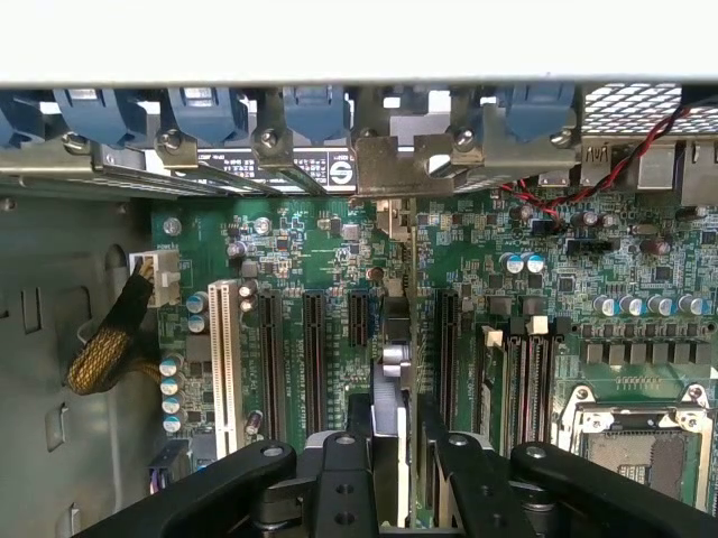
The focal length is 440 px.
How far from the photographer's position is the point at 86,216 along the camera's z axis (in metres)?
0.167

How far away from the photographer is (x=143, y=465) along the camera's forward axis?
0.672 ft

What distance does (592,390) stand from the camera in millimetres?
213

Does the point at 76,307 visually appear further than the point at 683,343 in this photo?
No

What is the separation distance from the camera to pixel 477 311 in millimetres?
208

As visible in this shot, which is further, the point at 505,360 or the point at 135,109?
the point at 505,360

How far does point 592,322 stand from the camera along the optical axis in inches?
8.22

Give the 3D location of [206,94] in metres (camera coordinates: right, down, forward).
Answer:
(-0.026, -0.031, 0.076)

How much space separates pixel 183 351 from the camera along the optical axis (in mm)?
209

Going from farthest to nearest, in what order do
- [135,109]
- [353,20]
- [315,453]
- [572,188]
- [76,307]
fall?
[572,188]
[76,307]
[315,453]
[135,109]
[353,20]

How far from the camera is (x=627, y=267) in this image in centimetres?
20.6

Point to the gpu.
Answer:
(395, 369)

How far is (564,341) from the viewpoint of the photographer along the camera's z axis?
20.4cm

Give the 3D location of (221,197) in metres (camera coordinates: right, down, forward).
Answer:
(-0.062, -0.035, 0.201)

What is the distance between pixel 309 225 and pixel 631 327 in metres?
0.160

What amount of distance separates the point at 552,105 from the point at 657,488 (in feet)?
0.746

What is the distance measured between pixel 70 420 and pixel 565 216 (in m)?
0.218

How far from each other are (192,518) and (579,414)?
7.49 inches
